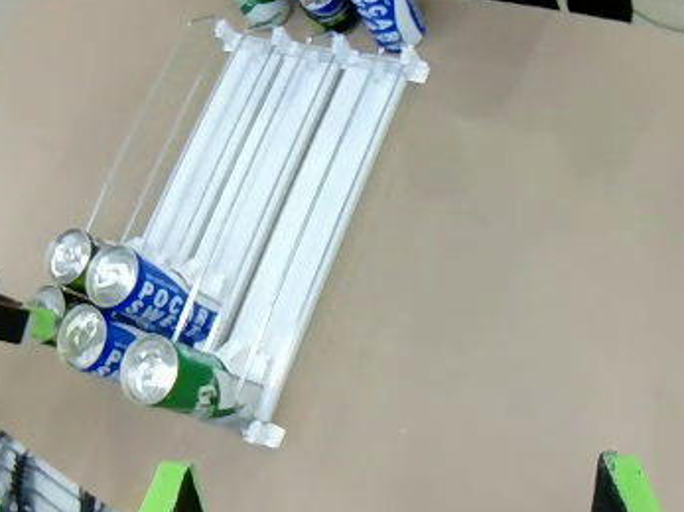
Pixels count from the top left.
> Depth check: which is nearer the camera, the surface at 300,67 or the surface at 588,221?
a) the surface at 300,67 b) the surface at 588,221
b) the surface at 588,221
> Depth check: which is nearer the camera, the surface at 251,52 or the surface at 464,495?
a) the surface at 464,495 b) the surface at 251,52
a) the surface at 464,495
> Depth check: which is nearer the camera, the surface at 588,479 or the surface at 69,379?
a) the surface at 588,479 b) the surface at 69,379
a) the surface at 588,479
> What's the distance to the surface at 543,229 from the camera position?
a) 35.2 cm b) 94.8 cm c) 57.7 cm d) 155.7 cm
c) 57.7 cm
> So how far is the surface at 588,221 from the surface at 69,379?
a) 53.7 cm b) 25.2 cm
a) 53.7 cm
